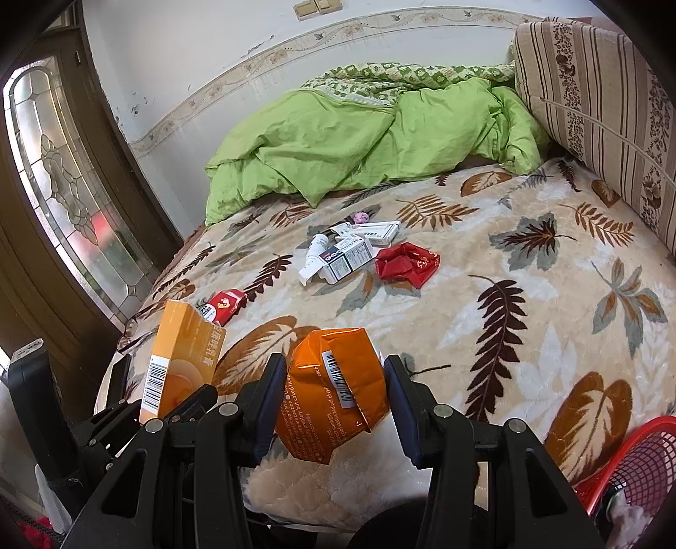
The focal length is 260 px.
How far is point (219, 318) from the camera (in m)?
0.377
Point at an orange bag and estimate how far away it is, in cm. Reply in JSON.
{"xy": [334, 390], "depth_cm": 11.0}
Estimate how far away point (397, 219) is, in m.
0.465
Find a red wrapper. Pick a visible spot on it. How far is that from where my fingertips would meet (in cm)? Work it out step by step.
Where the fingertips would meet: pixel (335, 363), depth ≈ 12.9 cm
Red wrapper: pixel (409, 262), depth ≈ 32.7 cm
Forward = object depth − fingertip depth = 32.7 − 12.9 = 19.8 cm
Right of the fingertips ≈ 9.8 cm
Down from the fingertips ≈ -7.5 cm
Straight-line distance = √(forward² + right² + down²) = √(19.8² + 9.8² + (-7.5)²) = 23.3 cm
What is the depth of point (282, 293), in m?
0.407
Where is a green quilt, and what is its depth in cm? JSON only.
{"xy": [364, 124], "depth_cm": 57.0}
